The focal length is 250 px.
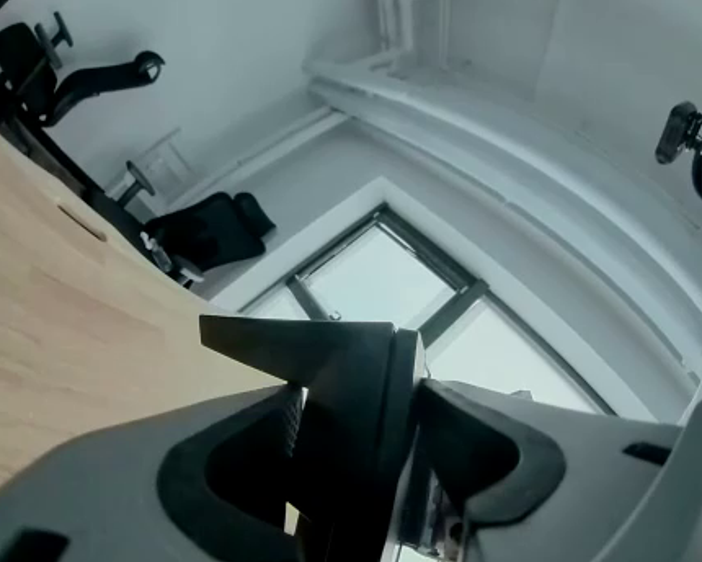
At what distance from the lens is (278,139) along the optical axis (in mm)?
1669

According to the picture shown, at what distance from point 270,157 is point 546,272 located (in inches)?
75.66

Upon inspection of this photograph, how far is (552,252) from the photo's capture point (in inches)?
44.13

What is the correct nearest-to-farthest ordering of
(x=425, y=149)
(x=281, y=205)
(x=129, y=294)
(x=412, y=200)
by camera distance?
(x=129, y=294) < (x=425, y=149) < (x=412, y=200) < (x=281, y=205)

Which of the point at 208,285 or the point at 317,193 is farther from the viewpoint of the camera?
the point at 317,193

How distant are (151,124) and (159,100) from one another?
0.607 ft

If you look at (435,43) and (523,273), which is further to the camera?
(435,43)

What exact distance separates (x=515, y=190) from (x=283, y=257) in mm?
1383

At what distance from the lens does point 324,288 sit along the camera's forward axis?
170.4 centimetres

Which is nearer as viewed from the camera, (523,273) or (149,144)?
(523,273)

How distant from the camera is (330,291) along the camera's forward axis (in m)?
1.683

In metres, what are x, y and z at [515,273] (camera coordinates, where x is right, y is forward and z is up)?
(0.846, 1.139, 0.028)

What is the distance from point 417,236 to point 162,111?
2.044 metres

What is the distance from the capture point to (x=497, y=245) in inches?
48.11

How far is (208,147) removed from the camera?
1685 mm

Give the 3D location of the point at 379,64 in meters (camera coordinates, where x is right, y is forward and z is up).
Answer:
(0.228, 1.600, 1.771)

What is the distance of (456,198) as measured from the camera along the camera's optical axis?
4.614 feet

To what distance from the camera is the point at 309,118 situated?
172.5 cm

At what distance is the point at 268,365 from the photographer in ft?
0.345

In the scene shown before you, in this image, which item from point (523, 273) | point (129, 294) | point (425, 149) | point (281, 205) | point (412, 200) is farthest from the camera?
point (281, 205)

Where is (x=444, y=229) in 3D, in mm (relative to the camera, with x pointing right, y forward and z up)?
(565, 1410, 306)

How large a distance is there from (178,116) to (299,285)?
1550 millimetres

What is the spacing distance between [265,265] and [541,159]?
1.574 meters
